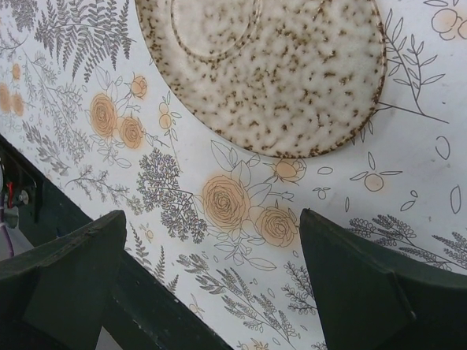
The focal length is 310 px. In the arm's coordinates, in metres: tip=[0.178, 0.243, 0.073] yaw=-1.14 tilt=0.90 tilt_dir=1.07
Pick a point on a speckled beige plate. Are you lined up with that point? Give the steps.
Speckled beige plate: pixel (279, 65)
Spot straight below the gripper: (270, 193)
Error right in the image ≈ 0.006 m
Error up in the image ≈ 0.076 m
Image right, in the arm's axes = (cos(yaw), sin(yaw)) = (cos(-1.14), sin(-1.14)) = (0.418, -0.909)
Image up, in the arm's axes = (-sin(yaw), cos(yaw)) = (0.909, 0.418)
Move = error right · image right + error up · image up = 0.006 · (0.418, -0.909) + 0.076 · (0.909, 0.418) = (0.072, 0.026) m
Target = tip + move = (0.178, 0.243) + (0.072, 0.026) = (0.250, 0.269) m
Distance to move = √(0.072² + 0.026²) = 0.077 m
Lined up (within 0.02 m)? 0.077 ≥ 0.02, so no
